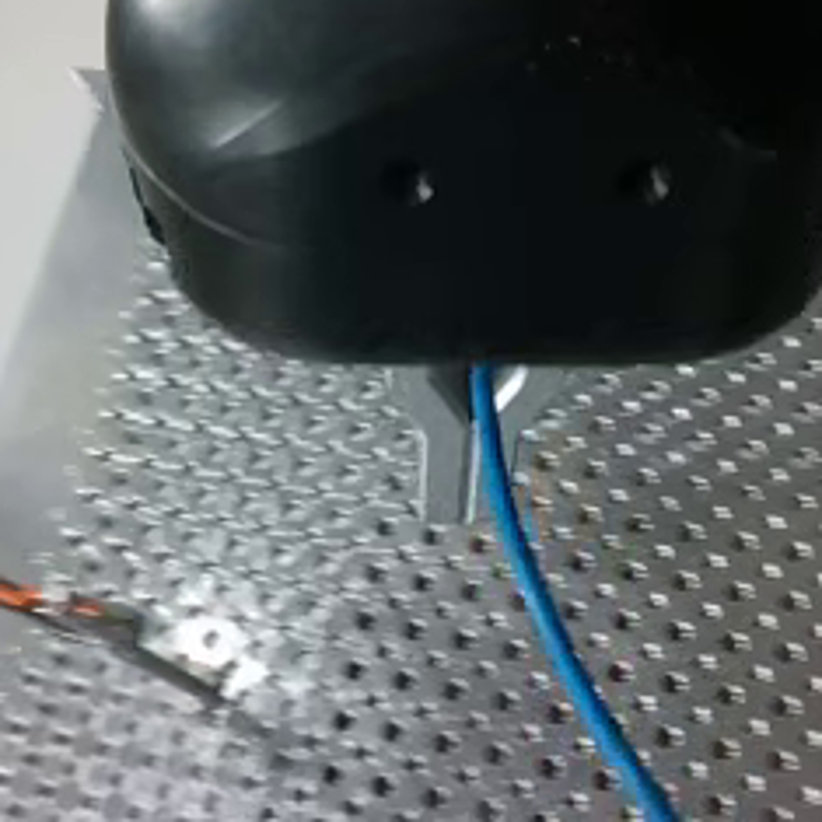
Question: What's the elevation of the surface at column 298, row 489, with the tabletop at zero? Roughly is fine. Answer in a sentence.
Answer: It's 0 centimetres up.

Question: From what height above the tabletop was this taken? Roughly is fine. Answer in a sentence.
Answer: It's 42 centimetres up.

